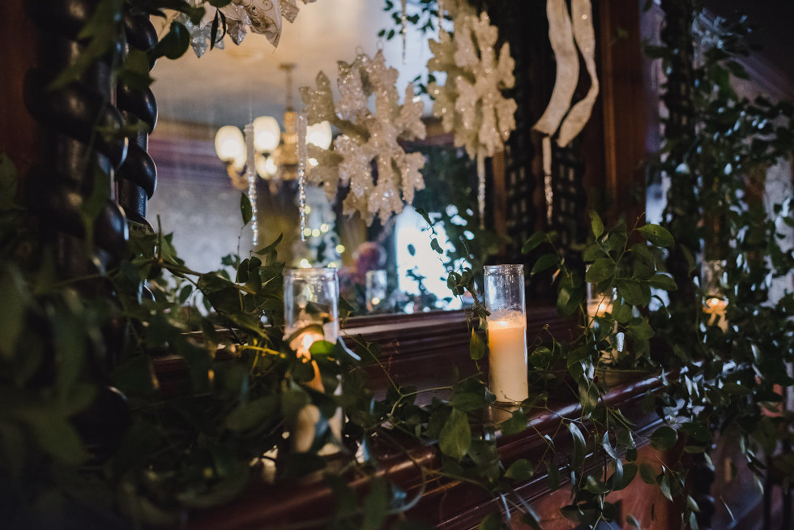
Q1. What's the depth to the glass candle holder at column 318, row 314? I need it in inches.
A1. 31.9

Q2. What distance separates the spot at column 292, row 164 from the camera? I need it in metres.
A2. 1.430

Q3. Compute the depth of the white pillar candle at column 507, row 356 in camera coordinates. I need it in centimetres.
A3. 105.0

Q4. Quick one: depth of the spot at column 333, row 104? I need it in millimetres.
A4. 1523

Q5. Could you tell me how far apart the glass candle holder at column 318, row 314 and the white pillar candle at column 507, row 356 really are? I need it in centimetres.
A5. 34.6

